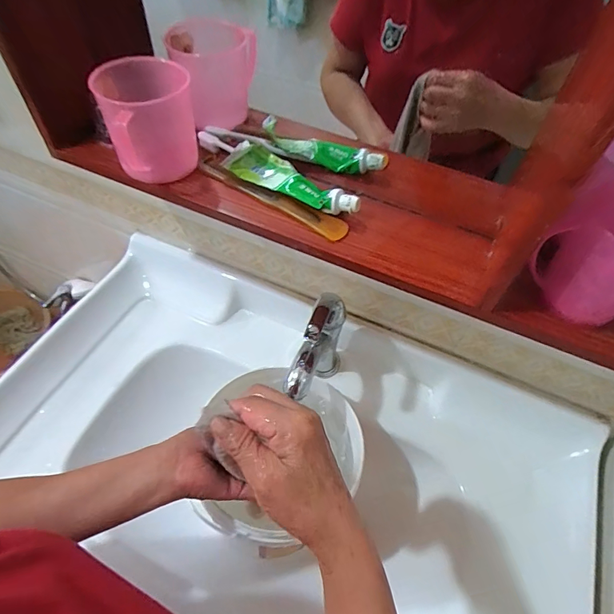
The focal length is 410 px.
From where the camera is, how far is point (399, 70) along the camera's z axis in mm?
788

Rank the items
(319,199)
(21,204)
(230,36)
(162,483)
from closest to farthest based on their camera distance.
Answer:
(162,483) → (319,199) → (230,36) → (21,204)

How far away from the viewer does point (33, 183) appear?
78.8cm

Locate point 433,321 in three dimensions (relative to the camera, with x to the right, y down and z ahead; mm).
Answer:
(179, 20, 587)

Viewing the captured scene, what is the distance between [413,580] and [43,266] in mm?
1125

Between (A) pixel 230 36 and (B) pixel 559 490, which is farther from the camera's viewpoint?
(B) pixel 559 490

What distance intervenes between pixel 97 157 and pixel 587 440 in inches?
28.76

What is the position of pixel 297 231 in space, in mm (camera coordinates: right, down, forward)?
(-10, -78, 424)

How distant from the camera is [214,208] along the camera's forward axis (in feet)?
1.43

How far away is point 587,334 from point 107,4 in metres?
0.66

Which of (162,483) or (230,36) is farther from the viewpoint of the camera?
(230,36)

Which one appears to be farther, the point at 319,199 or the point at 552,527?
the point at 552,527

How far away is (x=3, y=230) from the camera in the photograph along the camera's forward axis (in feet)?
3.41

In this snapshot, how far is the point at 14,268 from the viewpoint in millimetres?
1194

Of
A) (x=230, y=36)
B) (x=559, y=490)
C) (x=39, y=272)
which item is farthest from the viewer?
(x=39, y=272)

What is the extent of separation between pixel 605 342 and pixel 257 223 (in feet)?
1.13

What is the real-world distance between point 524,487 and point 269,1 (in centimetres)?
163.0

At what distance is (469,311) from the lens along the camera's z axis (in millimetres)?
385

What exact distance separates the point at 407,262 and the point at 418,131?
1.198 feet

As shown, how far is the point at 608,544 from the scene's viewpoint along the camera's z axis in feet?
1.70

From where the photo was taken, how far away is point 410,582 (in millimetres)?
552

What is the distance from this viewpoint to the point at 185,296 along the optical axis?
0.73 m

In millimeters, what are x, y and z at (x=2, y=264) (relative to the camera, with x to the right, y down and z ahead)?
(-892, -123, 1207)
